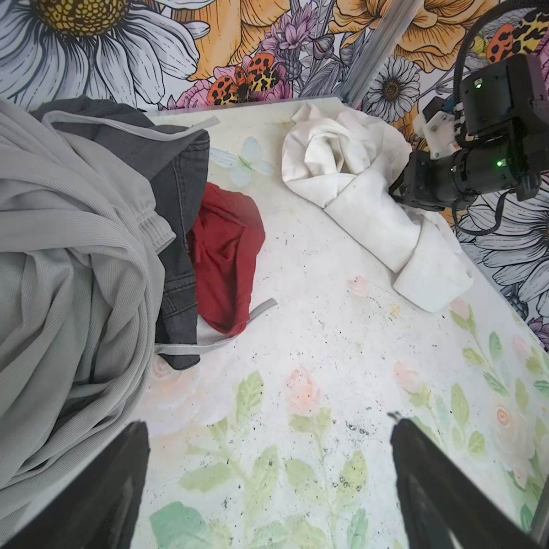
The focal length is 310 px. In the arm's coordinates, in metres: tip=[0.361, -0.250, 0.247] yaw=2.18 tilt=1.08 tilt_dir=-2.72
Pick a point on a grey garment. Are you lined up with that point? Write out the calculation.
Grey garment: at (34, 238)
Going straight down, the gripper lands at: (181, 469)
Gap right in the picture ~ -0.116 m
Gap up in the picture ~ 0.101 m
Picture right, in the arm's axes = (cos(yaw), sin(yaw)) = (cos(2.18), sin(2.18)) = (-0.572, 0.820)
Picture up, in the arm's axes = (-sin(yaw), cos(yaw)) = (-0.820, -0.572)
Move = gap right * picture right + gap up * picture up = -0.116 * (-0.572, 0.820) + 0.101 * (-0.820, -0.572) = (-0.016, -0.153) m
New position = tip + move = (0.361, -0.250) + (-0.016, -0.153) = (0.345, -0.403) m
Length of the move = sqrt((-0.016)**2 + (-0.153)**2) = 0.154 m
Lined up (within 0.02 m)? 0.154 >= 0.02, so no
